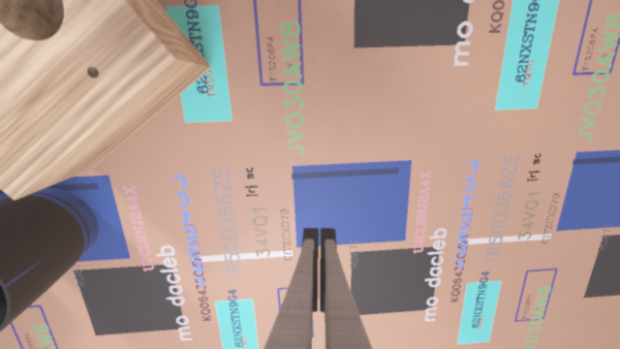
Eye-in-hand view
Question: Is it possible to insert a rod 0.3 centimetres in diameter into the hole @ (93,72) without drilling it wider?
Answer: yes

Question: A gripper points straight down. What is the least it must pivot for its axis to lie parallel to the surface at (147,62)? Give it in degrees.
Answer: 90

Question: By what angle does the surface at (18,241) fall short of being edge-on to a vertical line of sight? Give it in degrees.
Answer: 2

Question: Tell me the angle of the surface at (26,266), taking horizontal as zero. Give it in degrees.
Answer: 88

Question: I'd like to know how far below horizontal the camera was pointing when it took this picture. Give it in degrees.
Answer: 72

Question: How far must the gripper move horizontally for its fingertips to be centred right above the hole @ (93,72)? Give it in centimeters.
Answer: 12.8

